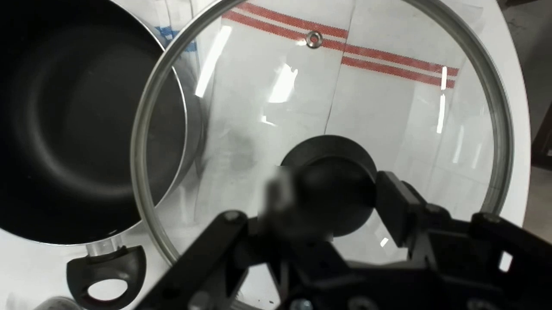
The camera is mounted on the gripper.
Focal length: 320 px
**Find the difference in distance from the camera, the surface at (32, 278) versus the surface at (407, 270).**
0.323 metres

**Find the difference in distance from the camera, the surface at (374, 146) versus the surface at (313, 209).**
0.230 metres

**Report the depth value at the surface at (455, 199).**
0.410 metres

